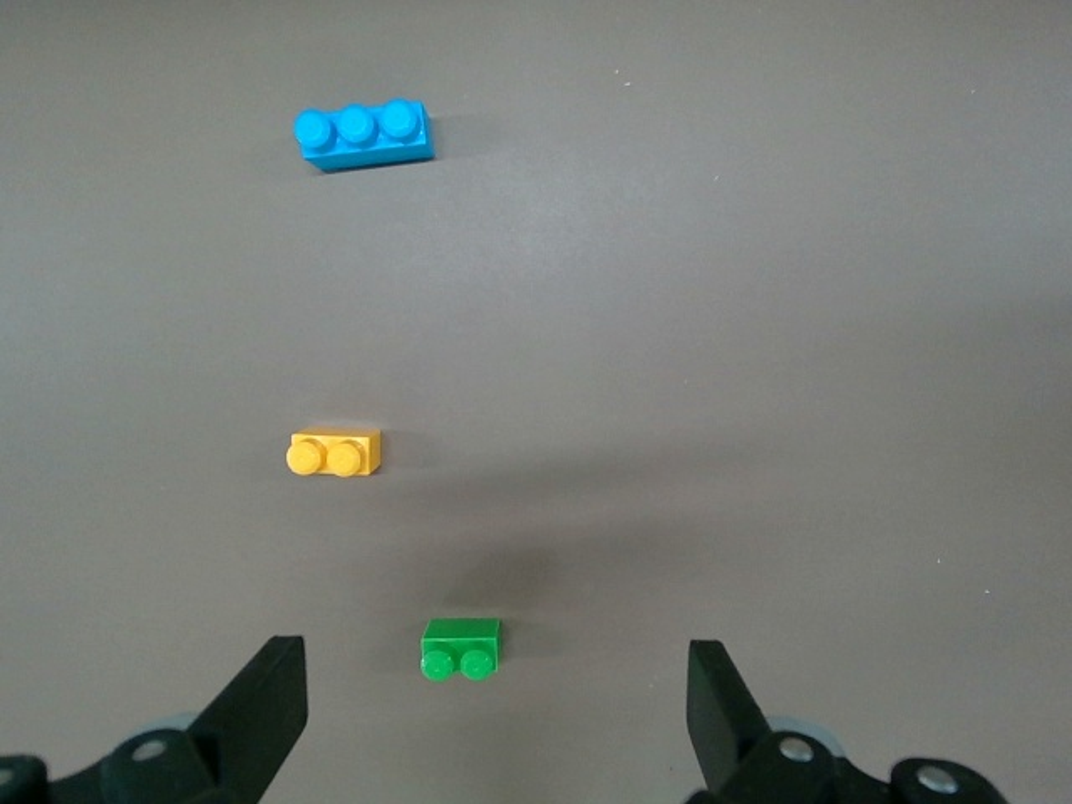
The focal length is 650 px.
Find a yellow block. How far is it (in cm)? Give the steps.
Position in the image: (337, 453)
Edges: (287, 453), (379, 453)
Apparent size = 379 - 287 = 92 px
Physical size ≈ 7.0 cm
Distance from the camera = focal length · physical size / apparent size = 650 · 7.0 / 92 = 49.5 cm
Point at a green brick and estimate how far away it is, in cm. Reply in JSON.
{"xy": [461, 644], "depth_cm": 53.5}
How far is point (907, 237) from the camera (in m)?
0.53
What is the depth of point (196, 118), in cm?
51.1
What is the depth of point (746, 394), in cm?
54.5
